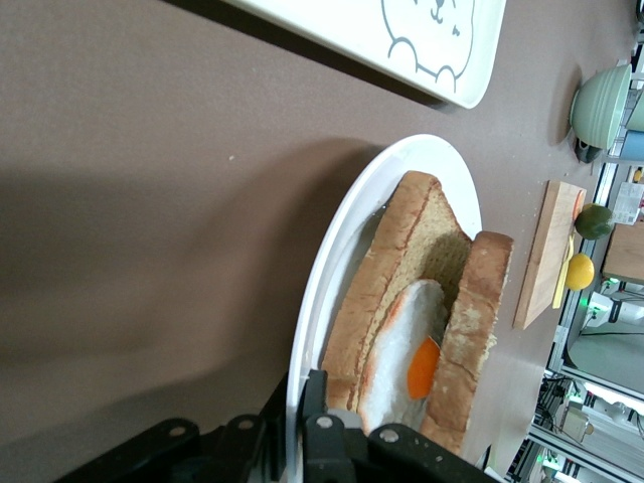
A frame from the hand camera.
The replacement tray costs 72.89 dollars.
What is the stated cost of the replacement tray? 72.89 dollars
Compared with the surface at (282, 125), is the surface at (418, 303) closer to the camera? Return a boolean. False
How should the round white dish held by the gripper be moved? It should be kept level and moved slowly so that nothing on it slides off.
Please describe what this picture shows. A black gripper is at the edge of a white plate holding two pieces of bread and a fried egg on a brown surface, with a tray, bowls and other items nearby.
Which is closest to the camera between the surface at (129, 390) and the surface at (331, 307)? The surface at (129, 390)
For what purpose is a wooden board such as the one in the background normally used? Cutting food
